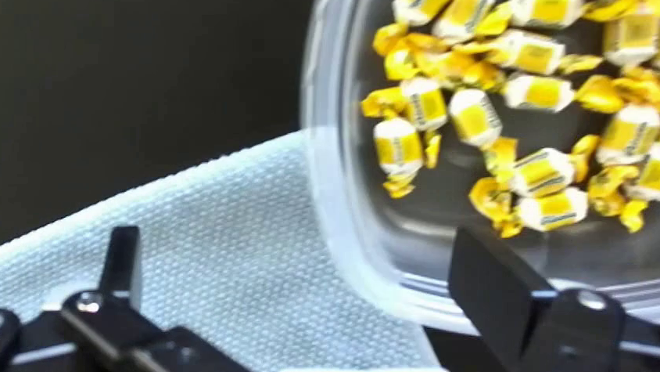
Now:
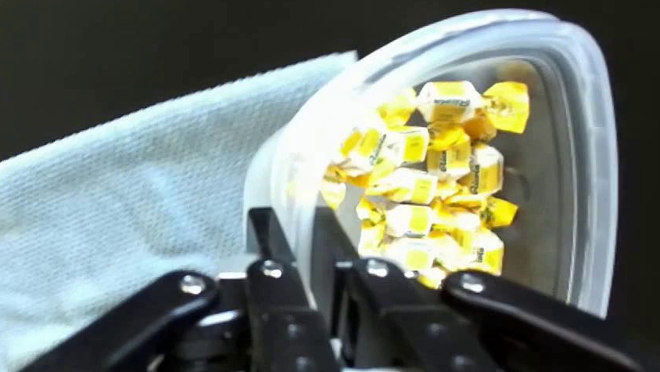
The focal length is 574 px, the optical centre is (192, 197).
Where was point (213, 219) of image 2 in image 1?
[189, 321]
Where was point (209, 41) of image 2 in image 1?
[167, 123]
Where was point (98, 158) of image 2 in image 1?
[59, 257]
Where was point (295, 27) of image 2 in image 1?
[259, 103]
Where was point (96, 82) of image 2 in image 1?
[51, 174]
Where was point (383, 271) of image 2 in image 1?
moved
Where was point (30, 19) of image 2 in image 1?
out of view
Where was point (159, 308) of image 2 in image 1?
on the gripper
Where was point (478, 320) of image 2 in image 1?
on the gripper
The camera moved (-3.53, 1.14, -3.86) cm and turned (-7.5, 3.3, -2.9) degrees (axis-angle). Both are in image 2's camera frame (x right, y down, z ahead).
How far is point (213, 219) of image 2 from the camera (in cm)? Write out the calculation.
Match in image 1: (189, 321)
Lens distortion: small
Corrected for the turn = (189, 321) rotated by (7.5, -3.3, 2.9) degrees = (152, 243)
Shift in x = 152 - 213 = -61 px
Pixels from centre = 152 - 192 = -40 px
Depth = (focal length × move right - pixels from centre × move ahead) / shift = (574 × (-3.53) - (-40) × (-3.86)) / (-61) = (-2026.22 - 154.4) / (-61) = -2180.62 / (-61) = 35.7 cm
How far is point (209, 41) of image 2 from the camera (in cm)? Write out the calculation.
Match in image 1: (167, 123)
Lens distortion: small
Corrected for the turn = (167, 123) rotated by (7.5, -3.3, 2.9) degrees = (138, 42)
Shift in x = 138 - 209 = -71 px
Pixels from centre = 138 - 192 = -54 px
Depth = (focal length × move right - pixels from centre × move ahead) / shift = (574 × (-3.53) - (-54) × (-3.86)) / (-71) = (-2026.22 - 208.44) / (-71) = -2234.66 / (-71) = 31.5 cm
